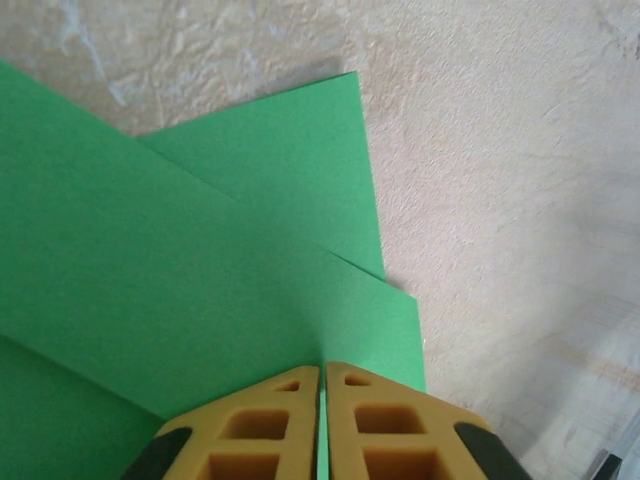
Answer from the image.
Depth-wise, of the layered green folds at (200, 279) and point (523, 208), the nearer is the layered green folds at (200, 279).
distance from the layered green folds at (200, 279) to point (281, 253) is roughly 1.7cm
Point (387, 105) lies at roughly 8.7cm from the camera.
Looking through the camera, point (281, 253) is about 7.8cm away.
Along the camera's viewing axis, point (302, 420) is 6.6cm out.
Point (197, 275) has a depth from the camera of 6.8cm.
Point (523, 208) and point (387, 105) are 8.4cm apart.
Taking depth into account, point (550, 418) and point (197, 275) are 25.6cm apart.
